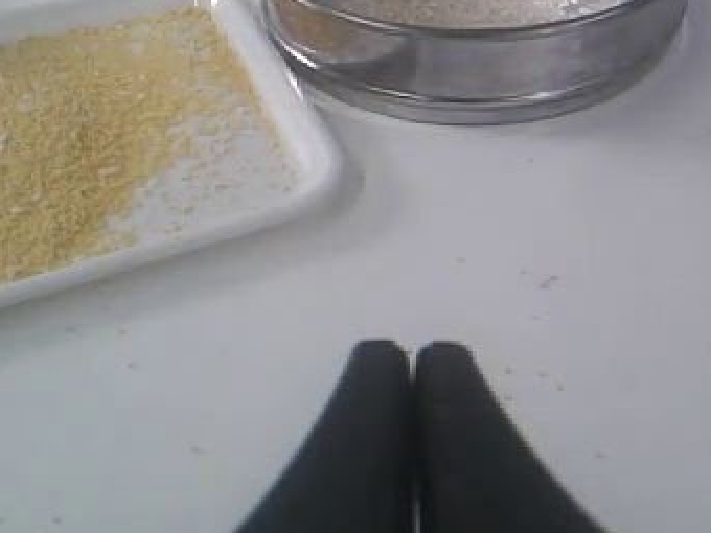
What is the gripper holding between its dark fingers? Nothing
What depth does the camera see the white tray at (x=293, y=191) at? 40.7 centimetres
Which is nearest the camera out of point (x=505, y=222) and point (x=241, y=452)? point (x=241, y=452)
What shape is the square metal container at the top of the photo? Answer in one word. Round
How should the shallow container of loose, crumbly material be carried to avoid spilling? Keep it level and move slowly
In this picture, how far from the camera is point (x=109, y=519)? 30.7 centimetres
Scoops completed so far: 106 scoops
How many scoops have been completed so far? So far, 106 scoops have been completed.
